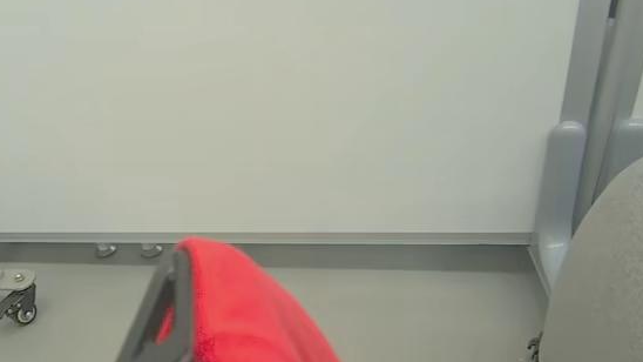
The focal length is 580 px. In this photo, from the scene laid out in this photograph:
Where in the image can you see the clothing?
(277, 352)

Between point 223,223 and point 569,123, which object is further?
point 223,223

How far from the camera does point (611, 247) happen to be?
45.9 centimetres

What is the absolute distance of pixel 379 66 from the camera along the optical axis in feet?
2.383

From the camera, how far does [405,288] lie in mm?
840

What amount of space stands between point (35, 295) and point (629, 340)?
2.583 feet

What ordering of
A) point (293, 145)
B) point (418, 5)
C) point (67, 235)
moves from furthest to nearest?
point (67, 235), point (293, 145), point (418, 5)

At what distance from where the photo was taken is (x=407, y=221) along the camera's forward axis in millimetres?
827

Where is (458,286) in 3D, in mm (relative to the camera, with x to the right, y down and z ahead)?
(181, 145, 841)

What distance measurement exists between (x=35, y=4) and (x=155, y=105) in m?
0.201

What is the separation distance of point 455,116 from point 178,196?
0.380m

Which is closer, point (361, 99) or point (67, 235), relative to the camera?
point (361, 99)

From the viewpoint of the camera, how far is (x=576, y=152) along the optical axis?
749 millimetres

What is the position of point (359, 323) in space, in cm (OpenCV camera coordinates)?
(4.9, 18.7, 77.7)

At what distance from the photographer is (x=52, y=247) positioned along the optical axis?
972mm

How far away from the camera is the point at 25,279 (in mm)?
776

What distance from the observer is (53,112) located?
0.765 meters

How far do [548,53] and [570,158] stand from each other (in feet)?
0.415
